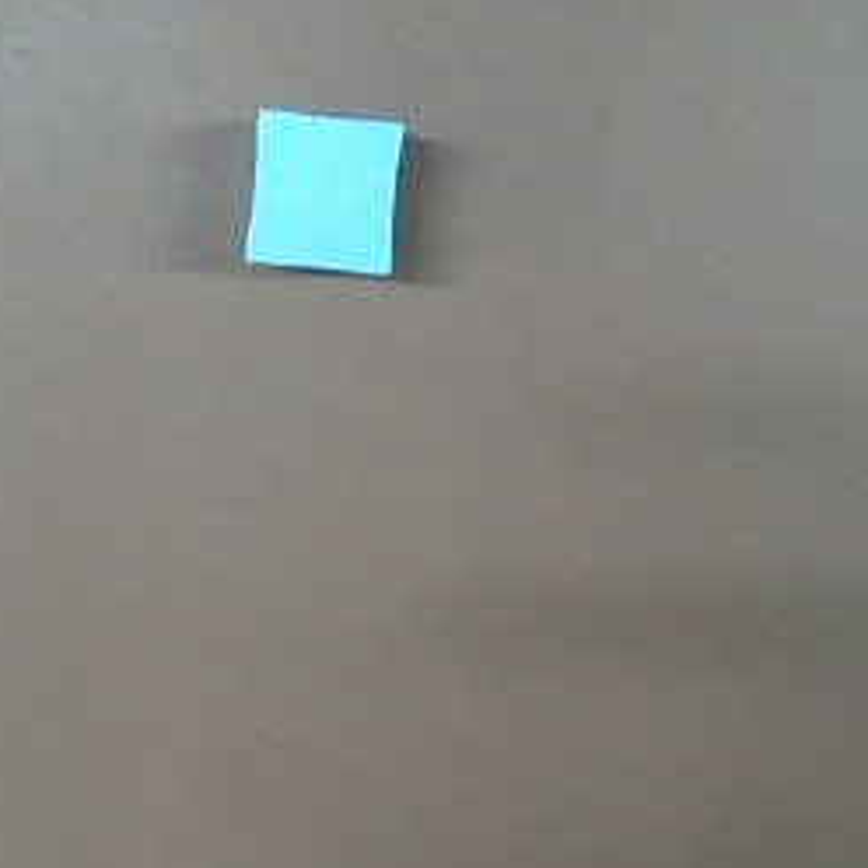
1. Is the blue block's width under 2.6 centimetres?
No
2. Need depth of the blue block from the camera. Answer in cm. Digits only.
55.0
